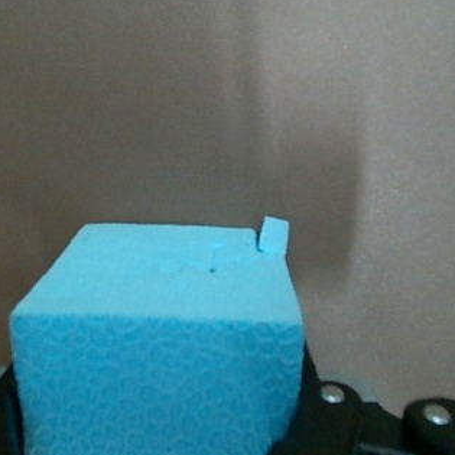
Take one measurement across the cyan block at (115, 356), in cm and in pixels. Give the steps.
True size: about 5.5 cm
Edge pixels: (14, 359), (301, 352)
Size in pixels = sqrt((301 - 14)^2 + (359 - 352)^2) = 287 px
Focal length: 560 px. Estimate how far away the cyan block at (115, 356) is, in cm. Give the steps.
Distance = focal length * true size / size in pixels = 560 * 5.5 / 287 = 10.7 cm
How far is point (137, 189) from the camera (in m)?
0.168
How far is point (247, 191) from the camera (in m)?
0.165
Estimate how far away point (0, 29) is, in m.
0.163
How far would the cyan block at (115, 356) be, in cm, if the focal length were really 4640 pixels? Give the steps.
Distance = focal length * true size / size in pixels = 4640 * 5.5 / 287 = 88.9 cm
